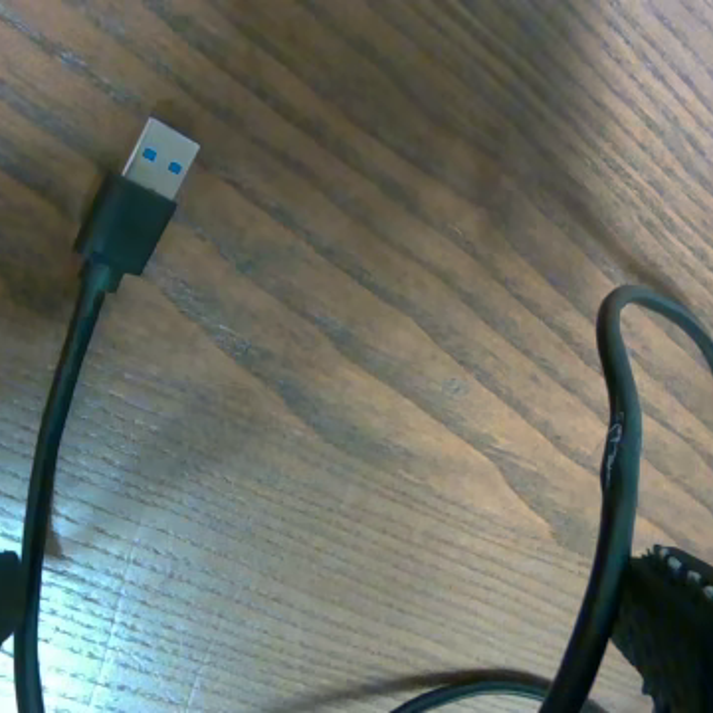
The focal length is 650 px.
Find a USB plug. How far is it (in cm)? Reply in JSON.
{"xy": [131, 208], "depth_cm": 12.8}
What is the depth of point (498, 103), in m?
0.159
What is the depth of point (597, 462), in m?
0.192
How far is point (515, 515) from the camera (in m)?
0.186
